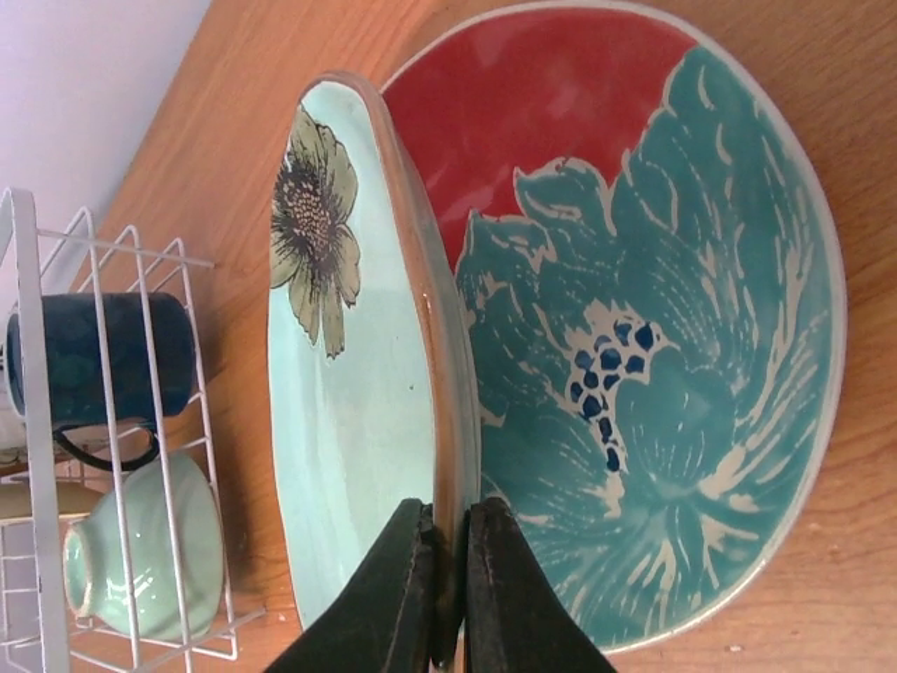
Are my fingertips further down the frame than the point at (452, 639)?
no
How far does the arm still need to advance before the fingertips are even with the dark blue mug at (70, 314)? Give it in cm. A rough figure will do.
21 centimetres
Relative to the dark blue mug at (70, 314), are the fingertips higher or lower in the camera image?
lower
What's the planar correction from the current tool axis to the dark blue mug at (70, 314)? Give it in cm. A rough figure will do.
left by 22 centimetres, then down by 6 centimetres
